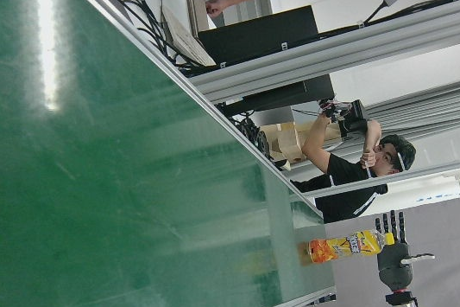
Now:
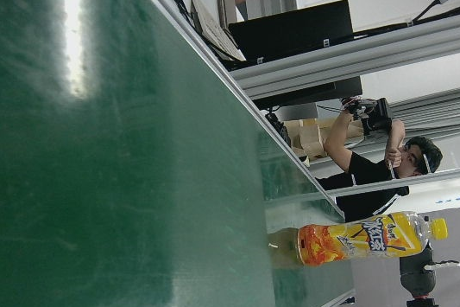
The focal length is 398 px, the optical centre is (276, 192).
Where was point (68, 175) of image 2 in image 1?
[13, 160]
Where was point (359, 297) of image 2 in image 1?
[340, 295]
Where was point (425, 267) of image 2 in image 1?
[402, 261]
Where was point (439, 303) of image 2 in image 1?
[417, 295]
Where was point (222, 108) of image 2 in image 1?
[177, 108]
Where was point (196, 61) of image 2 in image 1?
[147, 64]
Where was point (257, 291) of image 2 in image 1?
[219, 278]
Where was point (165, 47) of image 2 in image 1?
[113, 51]
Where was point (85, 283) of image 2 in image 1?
[31, 255]
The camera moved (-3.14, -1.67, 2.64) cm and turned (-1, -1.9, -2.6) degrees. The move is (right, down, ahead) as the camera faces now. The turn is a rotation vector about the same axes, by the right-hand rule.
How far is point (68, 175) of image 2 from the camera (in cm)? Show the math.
Match in image 1: (13, 160)
Lens distortion: small
With the camera's turn undone = (13, 160) rotated by (1, 1.9, 2.6) degrees = (33, 142)
Shift in x = 33 − 68 = -35 px
Pixels from centre = 33 − 276 = -243 px
Depth = (focal length × move right − pixels from centre × move ahead) ÷ shift = (398 × (-3.14) − (-243) × 2.64) ÷ (-35) = (-1249.72 − (-641.52)) ÷ (-35) = -608.2 ÷ (-35) = 17.4 cm
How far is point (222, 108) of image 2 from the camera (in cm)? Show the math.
Match in image 1: (177, 108)
Lens distortion: small
With the camera's turn undone = (177, 108) rotated by (1, 1.9, 2.6) degrees = (195, 97)
Shift in x = 195 − 222 = -27 px
Pixels from centre = 195 − 276 = -81 px
Depth = (focal length × move right − pixels from centre × move ahead) ÷ shift = (398 × (-3.14) − (-81) × 2.64) ÷ (-27) = (-1249.72 − (-213.84)) ÷ (-27) = -1035.88 ÷ (-27) = 38.4 cm
